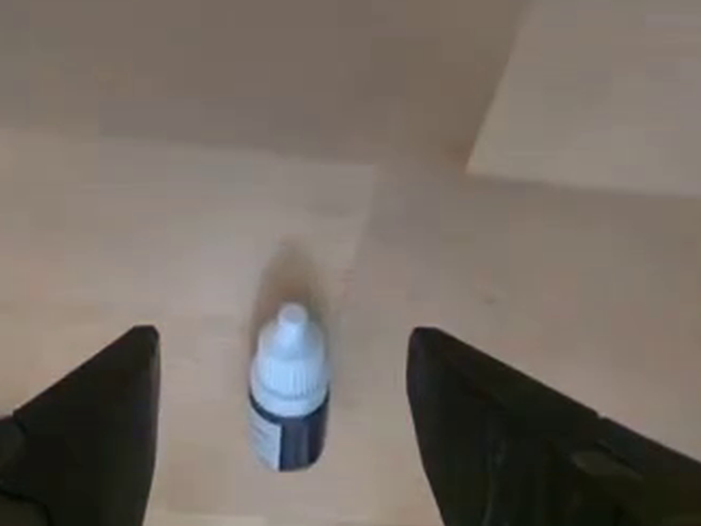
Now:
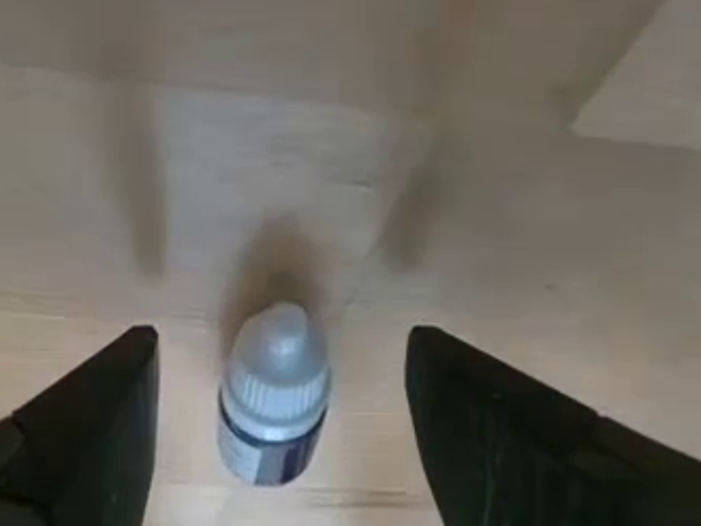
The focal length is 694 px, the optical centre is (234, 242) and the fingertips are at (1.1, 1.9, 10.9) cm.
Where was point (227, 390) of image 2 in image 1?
[253, 380]
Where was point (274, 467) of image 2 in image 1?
[294, 447]
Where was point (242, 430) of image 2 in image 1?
[263, 408]
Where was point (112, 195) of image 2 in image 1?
[167, 227]
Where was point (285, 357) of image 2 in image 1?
[292, 341]
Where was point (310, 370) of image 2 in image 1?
[313, 352]
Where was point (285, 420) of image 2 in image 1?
[296, 394]
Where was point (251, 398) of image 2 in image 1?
[268, 378]
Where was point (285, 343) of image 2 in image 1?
[291, 330]
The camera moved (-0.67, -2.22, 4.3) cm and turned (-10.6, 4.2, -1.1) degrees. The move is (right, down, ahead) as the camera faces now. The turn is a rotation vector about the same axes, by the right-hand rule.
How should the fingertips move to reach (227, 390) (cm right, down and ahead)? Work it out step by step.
In image 1: (253, 380)
Lens distortion: small
Without the rotation = (253, 380) rotated by (10.6, -4.2, 1.1) degrees = (201, 250)
Shift in y = 250 - 390 = -140 px
Pixels from centre = 250 - 242 = 8 px
Depth = (focal length * move down - pixels from centre * move ahead) / shift = (694 * (-2.22) - 8 * 4.3) / (-140) = (-1540.68 - 34.4) / (-140) = -1575.08 / (-140) = 11.3 cm
Right of the camera = (x - centre x) * depth / focal length = (227 - 234) * 11.3 / 694 = -0.1 cm
Down from the camera = (y - centre y) * depth / focal length = (390 - 242) * 11.3 / 694 = 2.4 cm
Offset = (right, down, depth) - fingertips = (-0.1, 2.4, 11.3) - (1.1, 1.9, 10.9) = (-1.2, 0.5, 0.4) cm
Between the fingers? yes
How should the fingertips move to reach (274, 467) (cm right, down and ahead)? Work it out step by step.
In image 1: (294, 447)
Lens distortion: small
Without the rotation = (294, 447) rotated by (10.6, -4.2, 1.1) degrees = (239, 313)
Shift in y = 313 - 467 = -154 px
Pixels from centre = 313 - 242 = 71 px
Depth = (focal length * move down - pixels from centre * move ahead) / shift = (694 * (-2.22) - 71 * 4.3) / (-154) = (-1540.68 - 305.3) / (-154) = -1845.98 / (-154) = 12.0 cm
Right of the camera = (x - centre x) * depth / focal length = (274 - 234) * 12.0 / 694 = 0.7 cm
Down from the camera = (y - centre y) * depth / focal length = (467 - 242) * 12.0 / 694 = 3.9 cm
Offset = (right, down, depth) - fingertips = (0.7, 3.9, 12.0) - (1.1, 1.9, 10.9) = (-0.4, 2.0, 1.1) cm
Between the fingers? no
